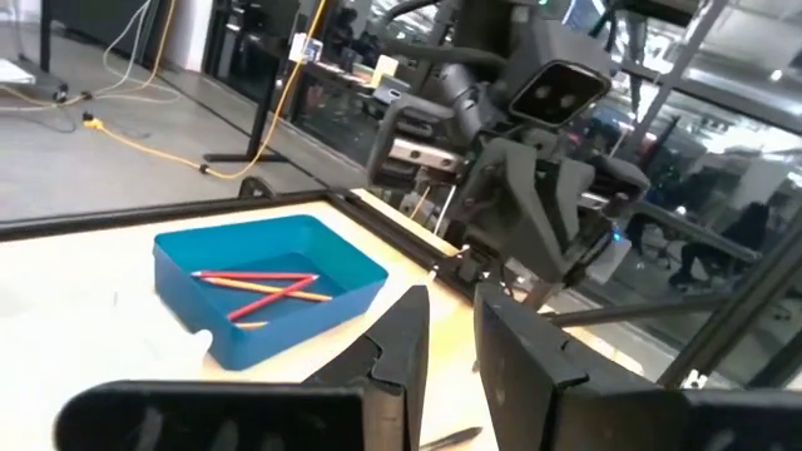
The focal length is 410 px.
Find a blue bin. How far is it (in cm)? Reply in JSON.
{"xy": [288, 243], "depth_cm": 65.4}
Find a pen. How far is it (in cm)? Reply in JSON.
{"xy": [255, 306], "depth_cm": 50.9}
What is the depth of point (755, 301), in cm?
54.0
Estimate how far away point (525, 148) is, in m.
0.232
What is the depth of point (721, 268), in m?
3.045
